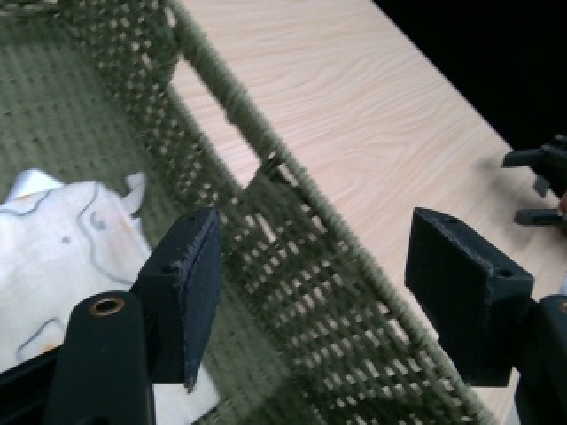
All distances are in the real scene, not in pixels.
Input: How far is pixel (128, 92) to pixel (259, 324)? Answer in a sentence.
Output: The 3D distance between pixel (128, 92) and pixel (259, 324) comes to 18.1 centimeters.
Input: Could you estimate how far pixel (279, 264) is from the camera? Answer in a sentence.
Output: The camera sees pixel (279, 264) at a depth of 21.0 centimeters.
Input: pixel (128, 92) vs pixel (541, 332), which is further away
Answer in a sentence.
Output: Of the pair pixel (128, 92) and pixel (541, 332), the one farther out is pixel (128, 92).
